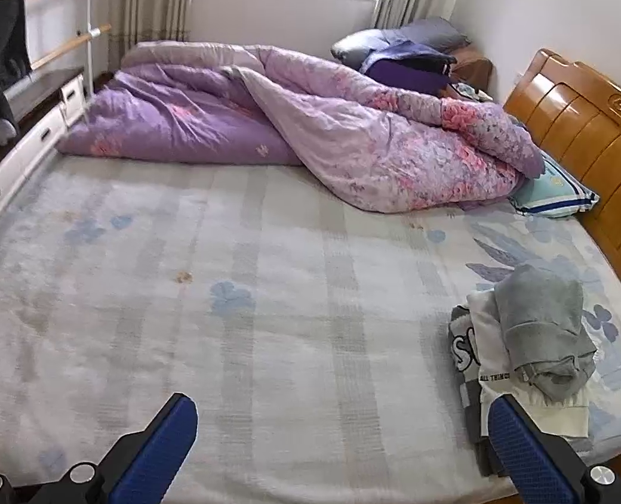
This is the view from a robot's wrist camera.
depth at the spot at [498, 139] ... 101.4 centimeters.
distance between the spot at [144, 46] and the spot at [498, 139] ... 145.5 centimeters.
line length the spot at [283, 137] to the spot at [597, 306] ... 107.9 centimeters.
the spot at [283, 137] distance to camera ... 103.9 centimeters.
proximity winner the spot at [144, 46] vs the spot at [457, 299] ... The spot at [457, 299].
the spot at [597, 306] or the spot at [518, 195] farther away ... The spot at [518, 195].
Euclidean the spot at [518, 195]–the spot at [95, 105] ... 152.6 centimeters.
